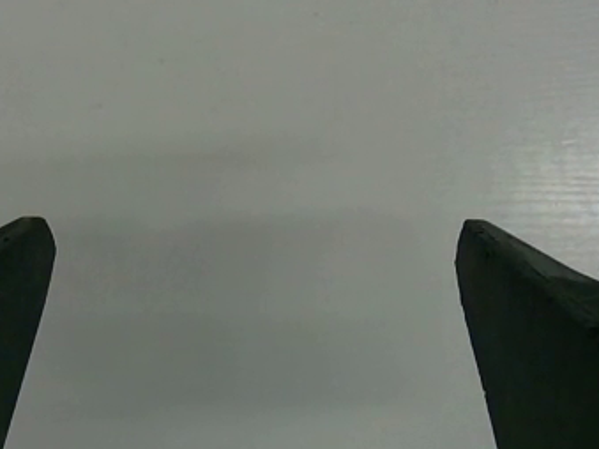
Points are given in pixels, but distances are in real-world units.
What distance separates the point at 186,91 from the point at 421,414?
168 mm

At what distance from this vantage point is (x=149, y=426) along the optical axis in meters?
0.309

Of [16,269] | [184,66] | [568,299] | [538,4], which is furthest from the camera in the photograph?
[184,66]

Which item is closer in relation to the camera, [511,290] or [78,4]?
[511,290]

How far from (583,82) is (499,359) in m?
0.186

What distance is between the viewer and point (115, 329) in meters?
0.310

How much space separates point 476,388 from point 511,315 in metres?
0.177

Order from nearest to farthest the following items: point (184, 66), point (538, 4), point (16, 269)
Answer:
point (16, 269) → point (538, 4) → point (184, 66)

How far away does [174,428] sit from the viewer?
0.307 meters

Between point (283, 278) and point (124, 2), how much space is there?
144 millimetres

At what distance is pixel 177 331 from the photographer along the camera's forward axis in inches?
12.02

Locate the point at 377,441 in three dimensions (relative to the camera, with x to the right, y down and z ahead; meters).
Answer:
(0.031, 0.088, 0.293)

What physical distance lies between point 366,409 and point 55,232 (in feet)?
0.517

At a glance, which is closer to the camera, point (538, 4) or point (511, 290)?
point (511, 290)

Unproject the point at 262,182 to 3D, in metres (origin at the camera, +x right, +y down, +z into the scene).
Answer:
(-0.016, -0.018, 0.297)

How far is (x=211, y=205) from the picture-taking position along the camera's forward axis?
301 mm

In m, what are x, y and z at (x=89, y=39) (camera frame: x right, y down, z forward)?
(-0.097, -0.085, 0.308)

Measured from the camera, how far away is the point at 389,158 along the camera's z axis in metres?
0.288

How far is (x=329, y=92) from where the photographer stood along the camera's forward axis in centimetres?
29.1

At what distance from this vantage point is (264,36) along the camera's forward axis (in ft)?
0.967

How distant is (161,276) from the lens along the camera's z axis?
12.04 inches

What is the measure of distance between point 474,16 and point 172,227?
15.7 centimetres

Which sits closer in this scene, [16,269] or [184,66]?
[16,269]
